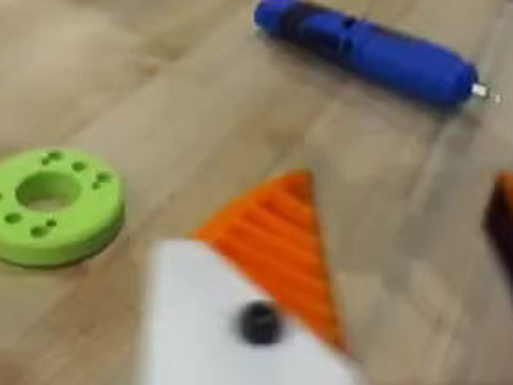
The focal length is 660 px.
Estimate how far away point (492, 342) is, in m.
0.364
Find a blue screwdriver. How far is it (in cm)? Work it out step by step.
Position in the image: (366, 48)
Opposite edges: (256, 4), (484, 96)
Size in pixels = √((484 − 256)² + (96 − 4)²) = 246 px
Real size ≈ 21.6 cm
Depth = focal length × real size / size in pixels = 660 × 21.6 / 246 = 58.0 cm
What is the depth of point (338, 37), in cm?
56.5
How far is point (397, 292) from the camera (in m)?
0.387
